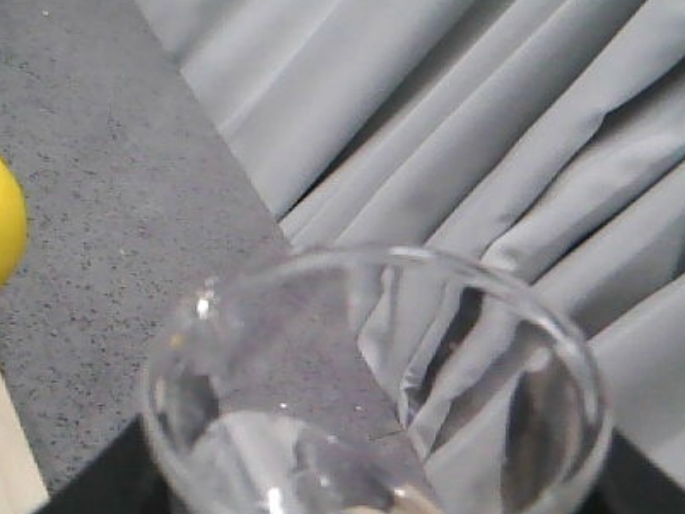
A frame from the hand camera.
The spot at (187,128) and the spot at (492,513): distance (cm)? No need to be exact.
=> 61 centimetres
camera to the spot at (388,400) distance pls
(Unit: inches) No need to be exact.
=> 5 inches
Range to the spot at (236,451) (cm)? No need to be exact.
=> 11 centimetres
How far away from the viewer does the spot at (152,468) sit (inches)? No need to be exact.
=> 4 inches
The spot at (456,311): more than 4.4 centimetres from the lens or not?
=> yes
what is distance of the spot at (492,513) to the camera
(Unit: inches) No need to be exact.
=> 5 inches
